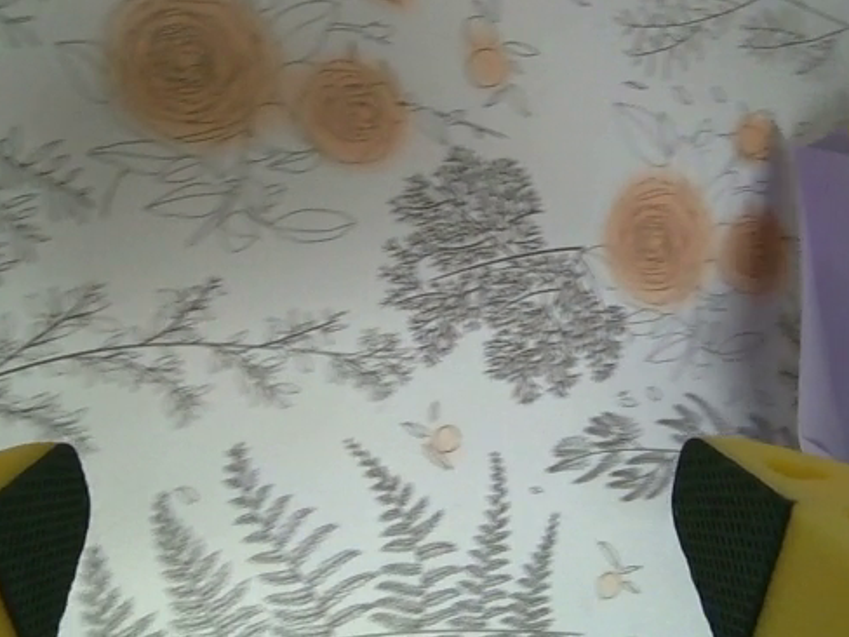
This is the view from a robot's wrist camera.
Q: Lateral shift needed to align the end effector with the purple paper at x=837, y=397? Use centimeters. Roughly is fine. Write numbers in words.
A: right fourteen centimetres
Q: Depth to the purple paper at x=837, y=397, please. Use centimeters. Roughly is fine. Write numbers in words.
A: twenty-one centimetres
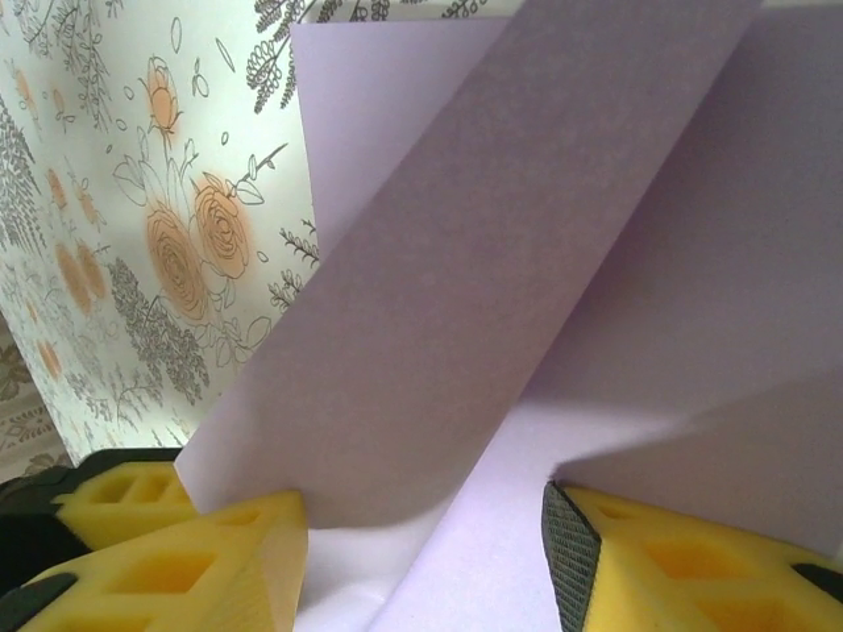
Q: Lateral shift needed to align the end effector with the paper at x=370, y=402? Use centimeters. Roughly is fine. Write numbers in words.
A: left one centimetre
Q: Depth to the paper at x=370, y=402, please. Use centimeters. Roughly is fine. Write numbers in words.
A: eight centimetres
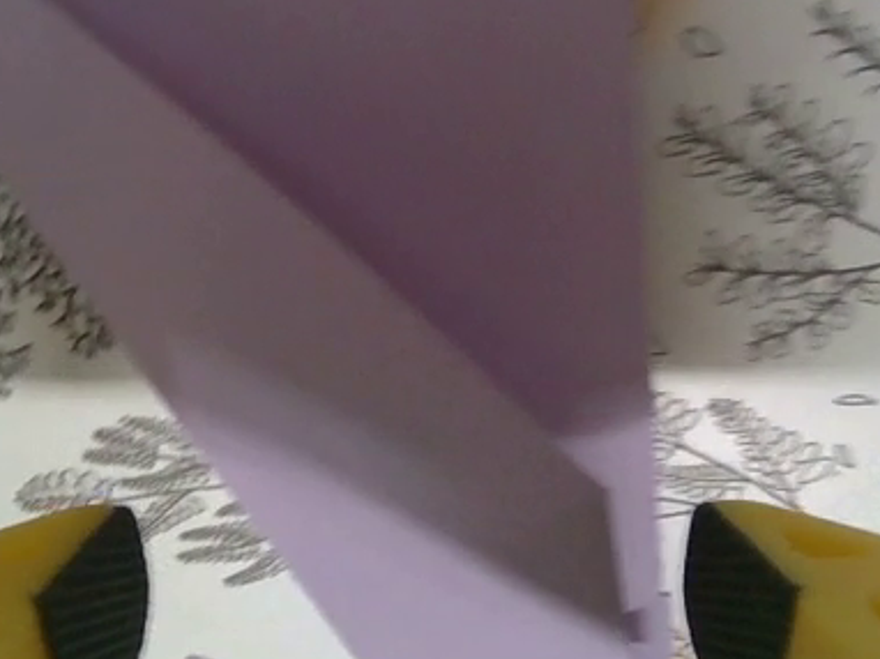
Q: Depth to the purple sheet at x=293, y=86, please. Use centimeters. Roughly is fine. Write numbers in words.
A: ten centimetres
